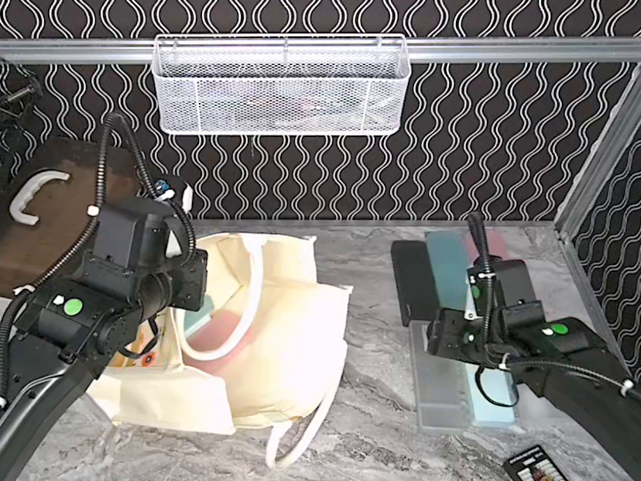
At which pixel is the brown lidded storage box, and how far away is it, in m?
(50, 193), 1.013 m
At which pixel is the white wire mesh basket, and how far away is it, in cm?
(197, 84), 86.4 cm
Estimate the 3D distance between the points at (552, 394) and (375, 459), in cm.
39.4
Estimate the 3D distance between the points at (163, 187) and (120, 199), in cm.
7.1
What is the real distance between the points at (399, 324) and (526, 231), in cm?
38.3
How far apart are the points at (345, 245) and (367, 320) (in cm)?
18.6
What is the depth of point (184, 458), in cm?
91.1
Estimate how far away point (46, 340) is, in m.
0.471
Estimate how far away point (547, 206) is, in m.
1.239
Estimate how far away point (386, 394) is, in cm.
98.0
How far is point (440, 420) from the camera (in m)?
0.940
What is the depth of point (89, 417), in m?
0.954
